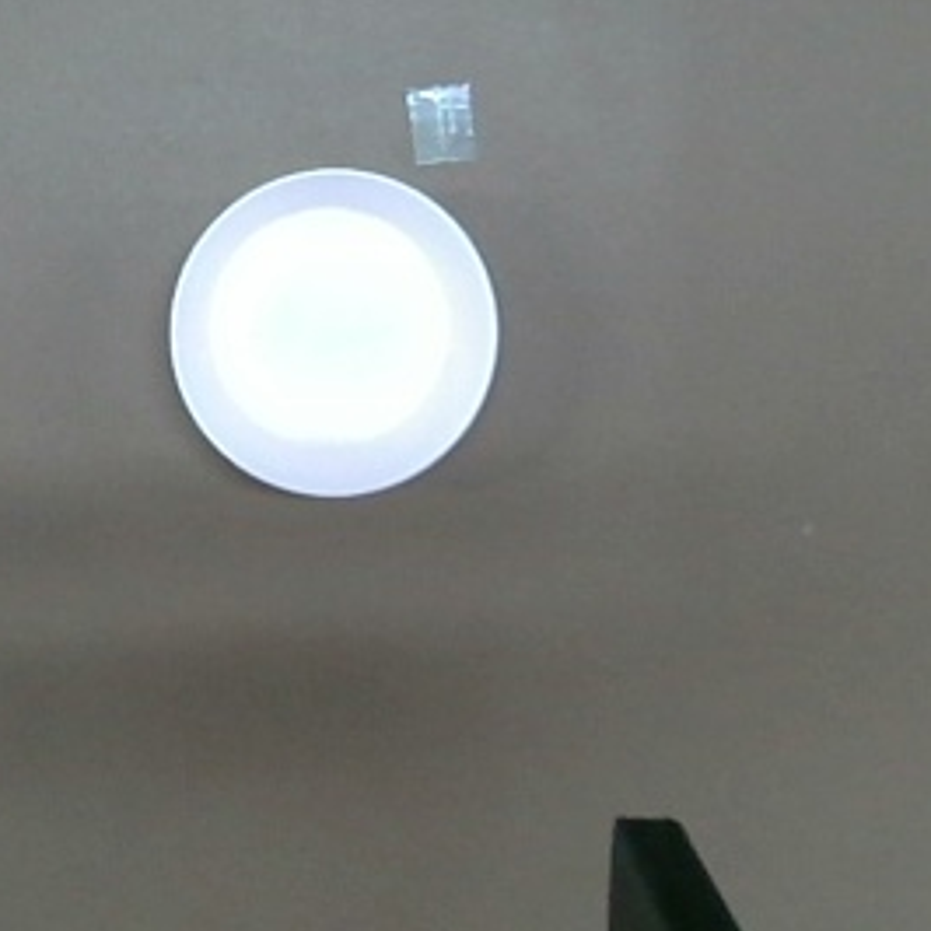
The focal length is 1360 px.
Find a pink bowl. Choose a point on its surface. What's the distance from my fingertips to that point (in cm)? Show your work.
Where the fingertips would meet: pixel (216, 843), depth ≈ 16.4 cm
Pink bowl: pixel (341, 330), depth ≈ 53.3 cm
Forward = object depth - fingertip depth = 53.3 - 16.4 = 36.9 cm
Right of the fingertips ≈ 2.6 cm
Down from the fingertips ≈ -6.2 cm
Total distance = sqrt(forward^2 + right^2 + down^2) = sqrt(36.9^2 + 2.6^2 + (-6.2)^2) = 37.5 cm
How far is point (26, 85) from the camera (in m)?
0.523
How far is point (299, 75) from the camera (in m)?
0.527
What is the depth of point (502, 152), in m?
0.532
